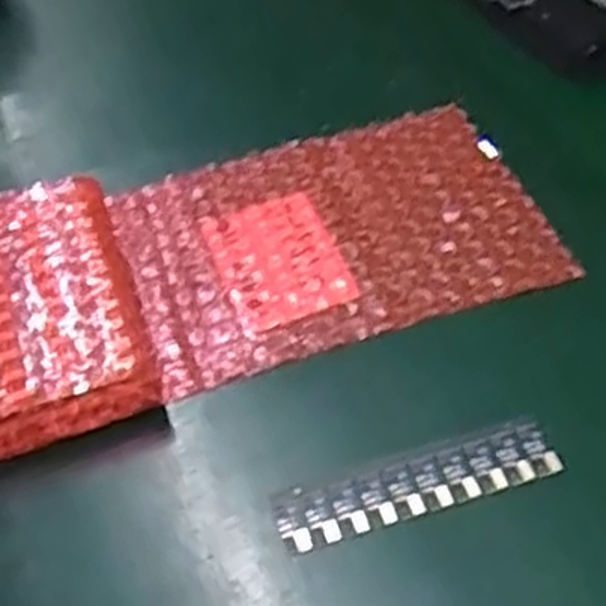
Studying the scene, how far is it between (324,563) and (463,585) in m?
0.05

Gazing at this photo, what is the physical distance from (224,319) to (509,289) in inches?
4.56

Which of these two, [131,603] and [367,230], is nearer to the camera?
[131,603]

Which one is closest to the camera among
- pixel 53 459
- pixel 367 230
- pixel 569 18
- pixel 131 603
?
pixel 131 603

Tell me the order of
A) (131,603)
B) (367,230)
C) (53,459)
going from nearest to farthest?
(131,603) < (53,459) < (367,230)

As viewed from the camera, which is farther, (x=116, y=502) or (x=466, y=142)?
(x=466, y=142)

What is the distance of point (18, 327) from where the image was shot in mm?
379

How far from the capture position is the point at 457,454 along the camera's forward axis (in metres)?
0.36

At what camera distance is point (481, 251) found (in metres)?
0.42

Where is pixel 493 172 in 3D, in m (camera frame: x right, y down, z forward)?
(0.087, -0.060, 0.455)

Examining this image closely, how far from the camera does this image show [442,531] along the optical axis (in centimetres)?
34.1

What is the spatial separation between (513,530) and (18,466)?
17.9 cm

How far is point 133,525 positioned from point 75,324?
0.259 ft

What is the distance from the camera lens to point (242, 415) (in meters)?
0.38

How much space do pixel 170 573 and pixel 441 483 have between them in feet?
0.32

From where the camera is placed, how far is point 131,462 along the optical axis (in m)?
0.37

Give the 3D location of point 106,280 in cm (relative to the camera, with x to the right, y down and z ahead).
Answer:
(-7.8, -0.9, 39.8)

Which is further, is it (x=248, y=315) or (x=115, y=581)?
(x=248, y=315)

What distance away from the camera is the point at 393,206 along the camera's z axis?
442 millimetres

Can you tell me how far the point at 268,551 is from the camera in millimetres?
340

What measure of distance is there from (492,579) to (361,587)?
1.67 inches

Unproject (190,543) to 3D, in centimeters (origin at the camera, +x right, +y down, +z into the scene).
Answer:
(-3.8, 8.1, 34.3)

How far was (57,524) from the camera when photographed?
35.6 centimetres
